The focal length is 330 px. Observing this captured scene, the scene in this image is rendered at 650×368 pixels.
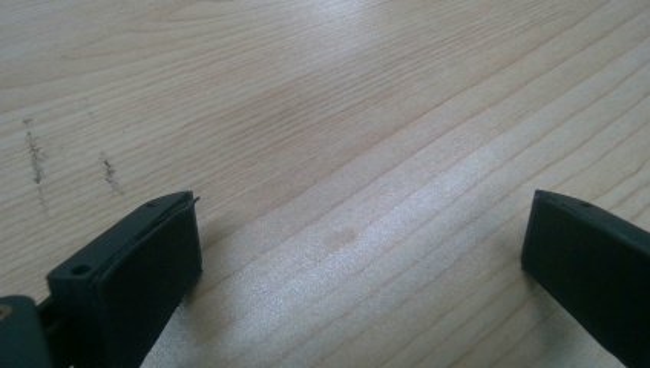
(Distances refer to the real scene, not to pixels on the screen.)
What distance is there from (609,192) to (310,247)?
97 millimetres

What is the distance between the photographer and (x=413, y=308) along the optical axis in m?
0.09

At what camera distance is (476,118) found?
11.8cm

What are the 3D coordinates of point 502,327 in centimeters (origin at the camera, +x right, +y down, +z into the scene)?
(4.7, 3.8, 8.8)

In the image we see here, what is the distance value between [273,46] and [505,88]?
91 mm

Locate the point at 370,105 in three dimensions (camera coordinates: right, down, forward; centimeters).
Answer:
(1.6, -2.9, 12.1)

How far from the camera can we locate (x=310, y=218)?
4.02 inches

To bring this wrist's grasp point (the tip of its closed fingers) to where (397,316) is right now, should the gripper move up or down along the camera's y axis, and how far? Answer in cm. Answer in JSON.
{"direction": "down", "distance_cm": 2.8}

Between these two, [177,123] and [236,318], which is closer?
[236,318]

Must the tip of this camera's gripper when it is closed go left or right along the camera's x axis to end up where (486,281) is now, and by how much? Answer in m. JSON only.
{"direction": "right", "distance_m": 0.036}

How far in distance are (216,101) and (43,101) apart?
2.56 inches

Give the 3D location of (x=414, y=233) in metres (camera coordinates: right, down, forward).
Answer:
(0.027, 0.015, 0.100)

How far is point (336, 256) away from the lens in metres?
0.10

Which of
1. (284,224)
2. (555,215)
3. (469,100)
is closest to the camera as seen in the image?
(555,215)

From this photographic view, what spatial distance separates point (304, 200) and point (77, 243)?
0.07 meters

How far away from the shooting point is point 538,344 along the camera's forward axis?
8.6cm

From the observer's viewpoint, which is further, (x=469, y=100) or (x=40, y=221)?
(x=469, y=100)

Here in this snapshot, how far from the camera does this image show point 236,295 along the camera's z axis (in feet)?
0.30

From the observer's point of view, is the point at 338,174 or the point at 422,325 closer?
the point at 422,325

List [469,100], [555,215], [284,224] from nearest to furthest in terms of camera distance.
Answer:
[555,215] < [284,224] < [469,100]

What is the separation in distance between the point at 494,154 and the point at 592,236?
0.05 meters

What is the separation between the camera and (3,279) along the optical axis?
0.09 metres

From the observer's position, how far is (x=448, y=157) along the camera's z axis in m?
0.11

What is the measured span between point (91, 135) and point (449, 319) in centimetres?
13.0

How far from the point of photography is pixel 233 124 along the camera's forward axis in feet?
0.39

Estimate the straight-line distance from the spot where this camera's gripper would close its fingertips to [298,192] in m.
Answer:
0.02

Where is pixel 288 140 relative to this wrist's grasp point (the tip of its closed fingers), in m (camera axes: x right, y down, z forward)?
(-0.022, -0.023, 0.001)
